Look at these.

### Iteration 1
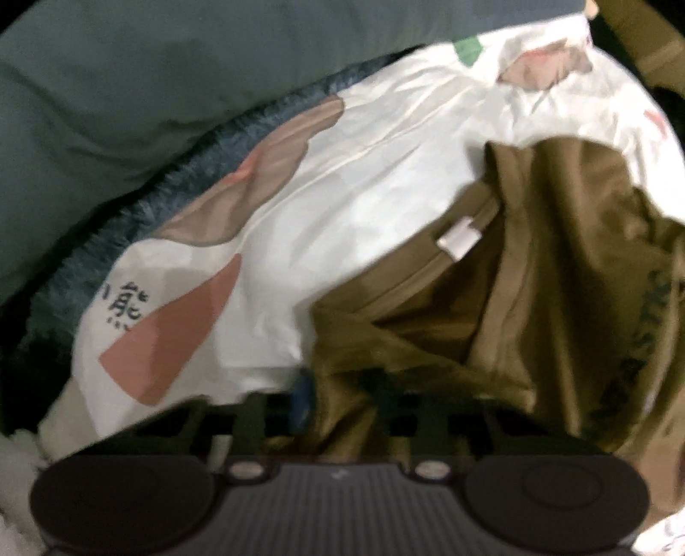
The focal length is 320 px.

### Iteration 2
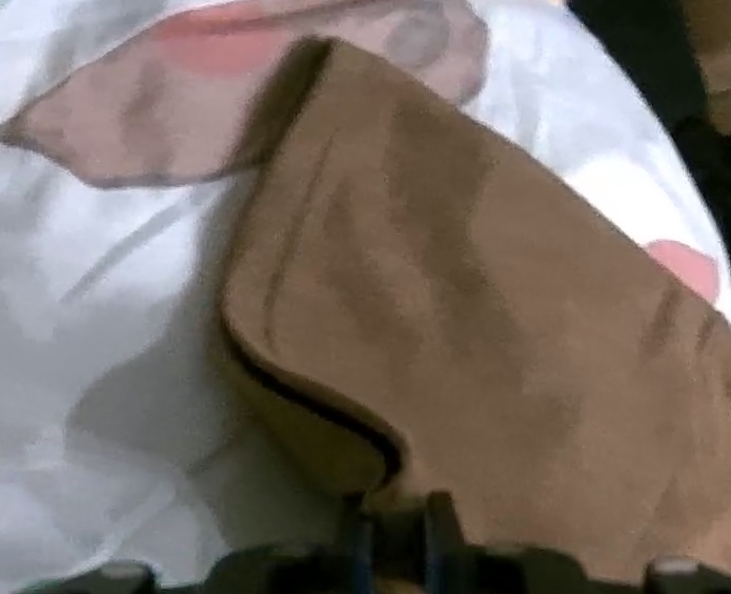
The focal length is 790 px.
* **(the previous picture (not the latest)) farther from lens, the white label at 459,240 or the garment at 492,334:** the white label
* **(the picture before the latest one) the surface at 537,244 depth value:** 17 cm
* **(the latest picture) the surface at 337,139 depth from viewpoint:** 23 cm
